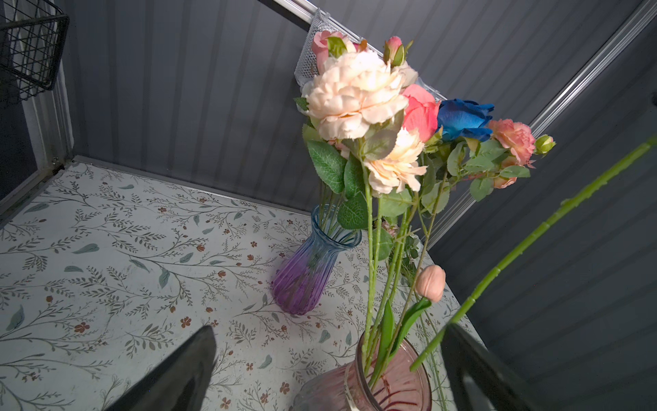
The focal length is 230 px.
**Spin the picture half a turn in its own plane. Which side of the pink vase seen at (402, 388) is the purple vase seen at (302, 277) on then, left or right?**
right

**Tap the purple vase seen at (302, 277) on its right side, camera view. Does the purple vase seen at (302, 277) end up closer or farther, relative to the pink vase seen at (402, 388)?**
farther

**Were the photo printed and hung upside down on a wall, which of the purple vase seen at (302, 277) or the pink vase seen at (402, 388) would be seen nearer the floor?**
the purple vase

**If objects in the photo were listed from top to bottom, which of the purple vase seen at (302, 277) or the pink vase seen at (402, 388) would come later?**
the pink vase

